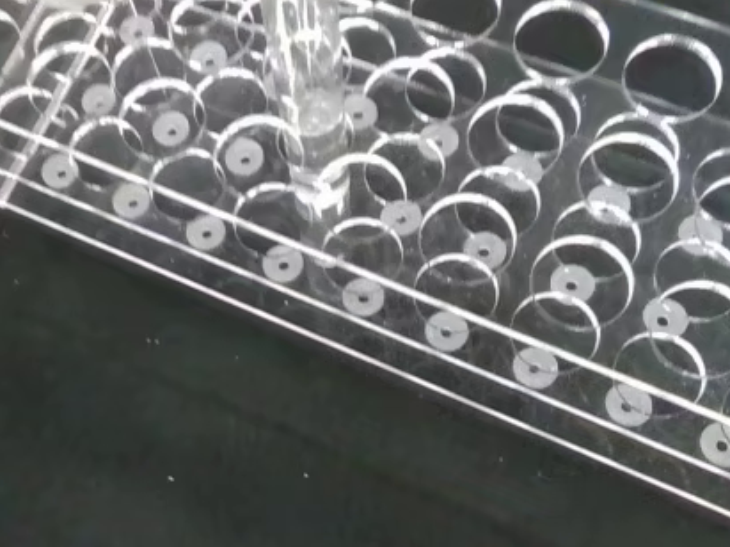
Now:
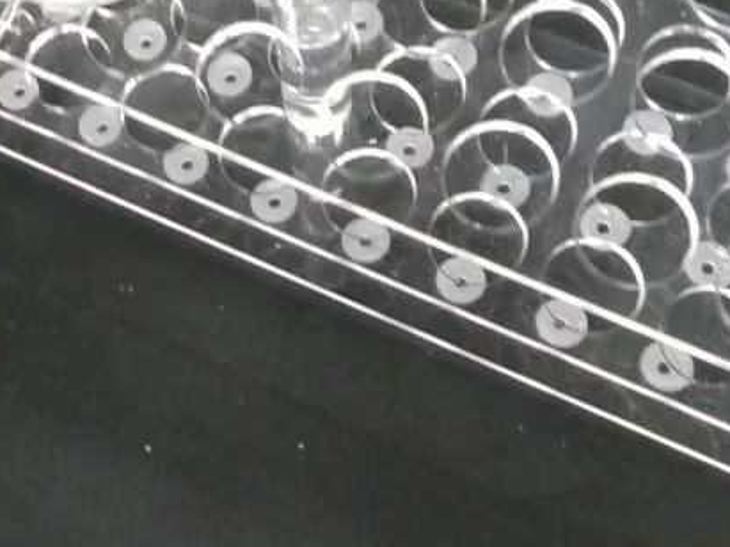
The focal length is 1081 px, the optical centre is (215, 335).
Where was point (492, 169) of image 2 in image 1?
[470, 235]
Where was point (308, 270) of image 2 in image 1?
[315, 325]
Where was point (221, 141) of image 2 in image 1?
[235, 212]
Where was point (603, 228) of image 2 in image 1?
[571, 285]
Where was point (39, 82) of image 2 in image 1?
[80, 164]
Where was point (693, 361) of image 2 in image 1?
[652, 399]
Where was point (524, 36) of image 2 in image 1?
[495, 124]
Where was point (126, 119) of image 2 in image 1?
[155, 195]
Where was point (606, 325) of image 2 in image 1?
[573, 368]
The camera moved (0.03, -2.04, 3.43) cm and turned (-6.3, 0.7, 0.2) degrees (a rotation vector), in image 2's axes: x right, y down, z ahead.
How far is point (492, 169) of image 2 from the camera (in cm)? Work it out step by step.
In image 1: (470, 235)
Lens distortion: small
Corrected for the turn = (470, 235) rotated by (6.3, -0.7, -0.2) degrees = (460, 113)
Disparity in y = 113 - 169 = -56 px
Pixels from centre = 113 - 335 = -222 px
Depth = (focal length * move down - pixels from centre * move ahead) / disparity = (1081 * (-2.04) - (-222) * 3.43) / (-56) = (-2205.24 - (-761.46)) / (-56) = -1443.78 / (-56) = 25.8 cm
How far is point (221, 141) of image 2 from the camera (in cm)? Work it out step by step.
In image 1: (235, 212)
Lens distortion: small
Corrected for the turn = (235, 212) rotated by (6.3, -0.7, -0.2) degrees = (221, 90)
Disparity in y = 90 - 141 = -51 px
Pixels from centre = 90 - 335 = -245 px
Depth = (focal length * move down - pixels from centre * move ahead) / disparity = (1081 * (-2.04) - (-245) * 3.43) / (-51) = (-2205.24 - (-840.35)) / (-51) = -1364.89 / (-51) = 26.8 cm
